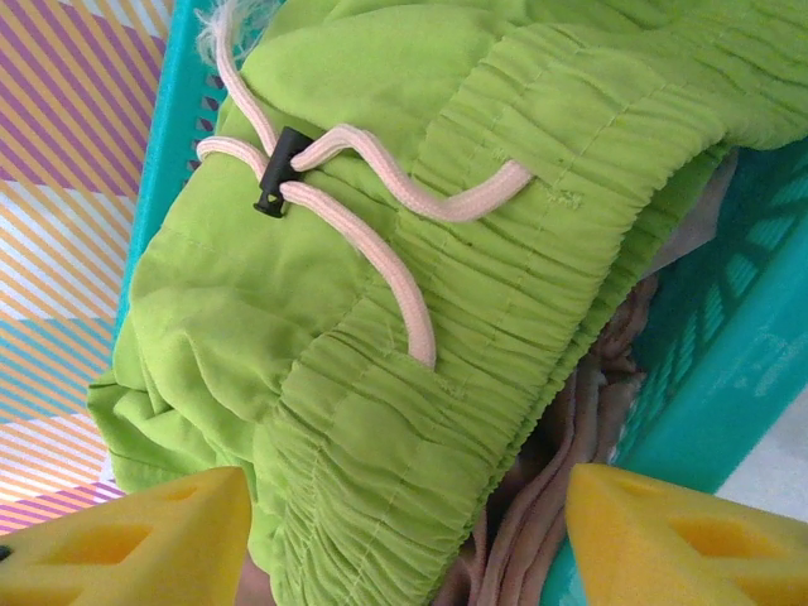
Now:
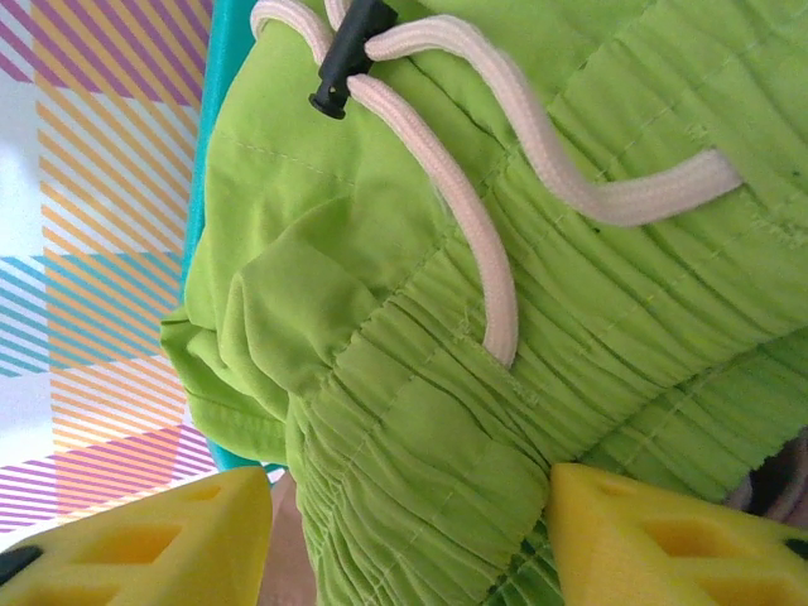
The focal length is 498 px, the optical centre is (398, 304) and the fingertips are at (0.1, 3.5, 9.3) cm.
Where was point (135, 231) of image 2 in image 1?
[65, 299]
